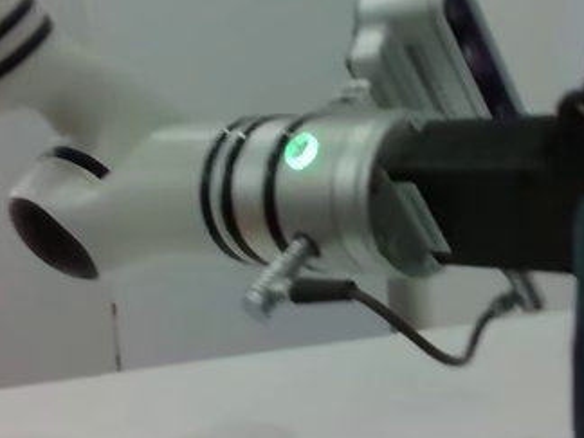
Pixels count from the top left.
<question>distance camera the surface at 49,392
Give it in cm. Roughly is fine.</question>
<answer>68 centimeters.</answer>
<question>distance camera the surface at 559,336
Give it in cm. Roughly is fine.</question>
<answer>78 centimeters.</answer>
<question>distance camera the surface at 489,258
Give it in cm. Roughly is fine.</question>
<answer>32 centimeters.</answer>
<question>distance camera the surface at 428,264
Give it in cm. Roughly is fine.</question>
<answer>34 centimeters.</answer>
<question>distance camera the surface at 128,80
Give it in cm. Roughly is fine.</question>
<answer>46 centimeters.</answer>
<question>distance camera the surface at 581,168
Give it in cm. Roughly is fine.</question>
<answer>28 centimeters.</answer>
